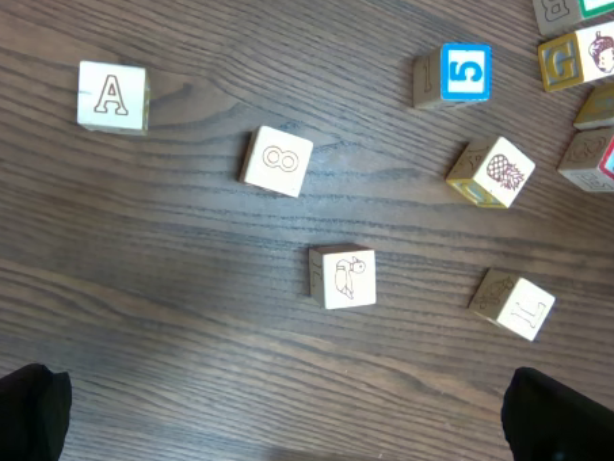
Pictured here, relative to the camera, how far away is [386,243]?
0.279 m

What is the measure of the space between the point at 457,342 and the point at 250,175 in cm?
18.0

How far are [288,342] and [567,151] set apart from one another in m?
0.224

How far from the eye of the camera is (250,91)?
249 mm

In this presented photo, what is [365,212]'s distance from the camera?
27.3cm

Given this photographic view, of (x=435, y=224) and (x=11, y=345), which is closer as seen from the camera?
(x=11, y=345)

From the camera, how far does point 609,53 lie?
0.895 ft

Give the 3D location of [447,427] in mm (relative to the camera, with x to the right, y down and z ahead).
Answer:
(95, 133, 302)

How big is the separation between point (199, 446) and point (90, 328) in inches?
3.82

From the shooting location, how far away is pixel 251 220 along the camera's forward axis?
10.05 inches

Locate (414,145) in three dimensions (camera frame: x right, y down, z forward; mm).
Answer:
(65, -52, 278)

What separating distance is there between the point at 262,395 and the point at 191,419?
4.4 centimetres

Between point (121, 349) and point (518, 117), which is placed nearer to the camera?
point (121, 349)

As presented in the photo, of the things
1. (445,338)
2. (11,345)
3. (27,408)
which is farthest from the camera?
(445,338)

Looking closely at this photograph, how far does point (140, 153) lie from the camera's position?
23.6cm

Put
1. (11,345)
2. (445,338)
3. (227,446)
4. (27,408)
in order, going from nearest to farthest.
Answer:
(27,408) < (11,345) < (227,446) < (445,338)

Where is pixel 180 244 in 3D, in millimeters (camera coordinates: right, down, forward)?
(-72, 8, 246)

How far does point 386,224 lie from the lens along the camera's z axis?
27.8cm

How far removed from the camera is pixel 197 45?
239mm

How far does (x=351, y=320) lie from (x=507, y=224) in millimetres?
122

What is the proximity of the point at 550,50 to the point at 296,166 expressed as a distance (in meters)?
0.184

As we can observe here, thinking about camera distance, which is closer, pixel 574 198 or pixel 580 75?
pixel 580 75

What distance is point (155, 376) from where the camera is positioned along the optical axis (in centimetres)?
24.8
